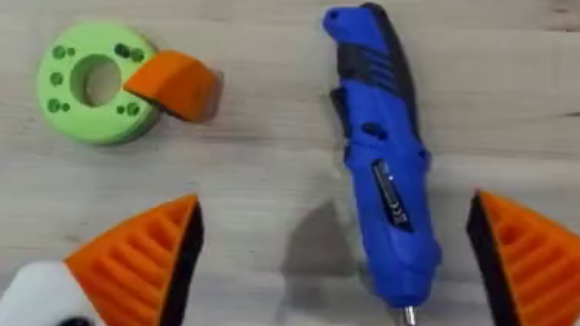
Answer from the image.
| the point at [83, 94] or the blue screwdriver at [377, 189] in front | blue screwdriver at [377, 189] |
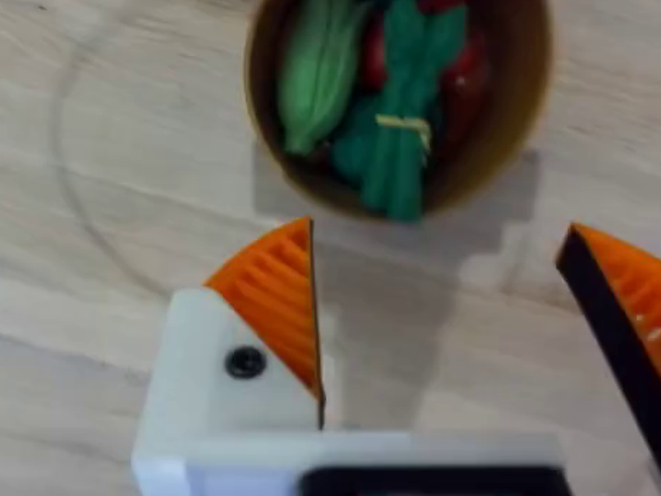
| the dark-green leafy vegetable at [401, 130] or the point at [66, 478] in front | dark-green leafy vegetable at [401, 130] |
